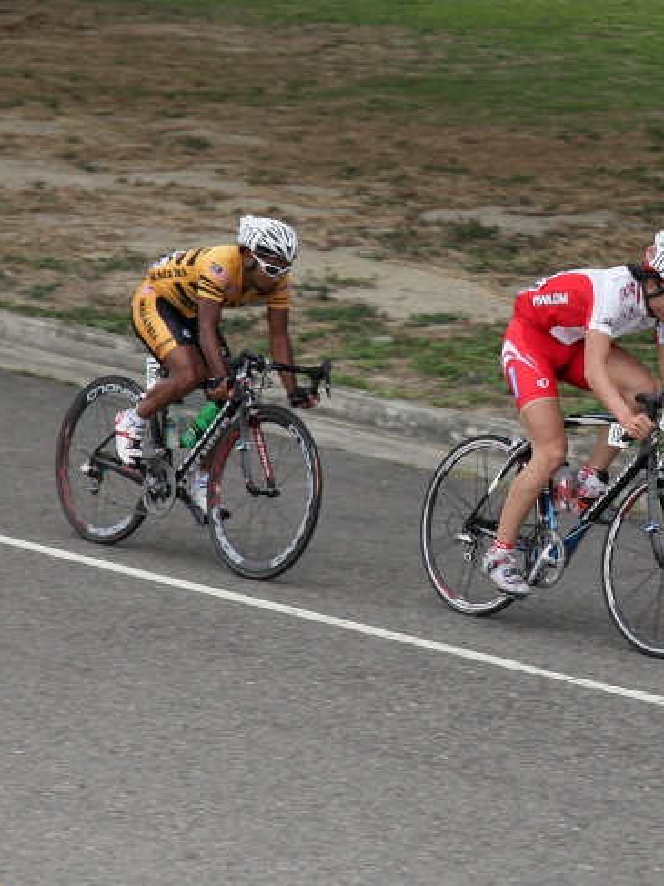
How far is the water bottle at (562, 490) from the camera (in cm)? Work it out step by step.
Opposite edges: (565, 462), (567, 511)
Actual size ≈ 21.4 cm
Size in the image = √((567 − 565)² + (511 − 462)²) = 49 px
Focal length ≈ 4040 px
Distance = focal length × actual size / size in the image = 4040 × 21.4 / 49 = 1764.4 cm
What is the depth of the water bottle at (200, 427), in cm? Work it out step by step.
Opposite edges: (216, 402), (182, 447)
Actual size ≈ 27.2 cm
Size in the image = √((216 − 182)² + (447 − 402)²) = 56 px
Distance = focal length × actual size / size in the image = 4040 × 27.2 / 56 = 1962.3 cm
